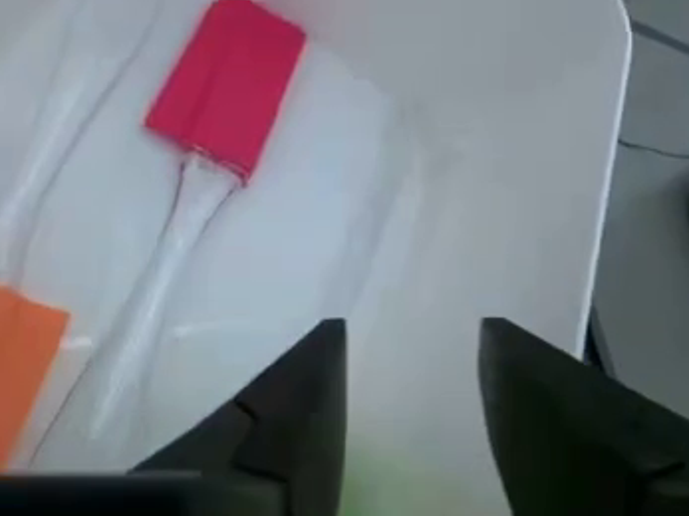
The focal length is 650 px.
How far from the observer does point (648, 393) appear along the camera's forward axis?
5.322ft

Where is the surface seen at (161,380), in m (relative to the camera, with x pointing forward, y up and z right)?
(0.157, -0.030, -0.044)

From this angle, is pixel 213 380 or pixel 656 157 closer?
pixel 213 380

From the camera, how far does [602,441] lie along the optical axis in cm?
6.5

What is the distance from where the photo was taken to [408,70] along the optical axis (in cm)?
21.3

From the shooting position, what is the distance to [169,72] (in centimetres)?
19.1

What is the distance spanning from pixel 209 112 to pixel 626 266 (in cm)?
181.0

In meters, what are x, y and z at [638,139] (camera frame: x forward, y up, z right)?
(2.115, 0.396, 0.983)

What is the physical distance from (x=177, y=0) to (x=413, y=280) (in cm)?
11.6

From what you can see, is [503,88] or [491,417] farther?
[503,88]

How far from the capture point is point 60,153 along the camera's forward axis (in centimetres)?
16.6

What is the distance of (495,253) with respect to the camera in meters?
0.170

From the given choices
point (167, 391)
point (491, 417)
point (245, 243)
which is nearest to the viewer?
point (491, 417)

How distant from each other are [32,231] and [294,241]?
7.0 centimetres

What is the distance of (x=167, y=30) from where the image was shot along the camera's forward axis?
0.644ft

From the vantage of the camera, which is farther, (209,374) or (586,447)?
(209,374)

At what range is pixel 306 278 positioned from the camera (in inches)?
7.39

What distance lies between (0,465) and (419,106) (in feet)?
0.527

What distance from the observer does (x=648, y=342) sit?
67.28 inches

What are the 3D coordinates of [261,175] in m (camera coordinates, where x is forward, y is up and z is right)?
(0.195, 0.025, -0.025)

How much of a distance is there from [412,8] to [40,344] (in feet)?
0.467

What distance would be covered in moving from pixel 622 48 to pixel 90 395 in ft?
0.505

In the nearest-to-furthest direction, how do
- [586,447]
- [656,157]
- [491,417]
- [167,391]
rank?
[586,447]
[491,417]
[167,391]
[656,157]
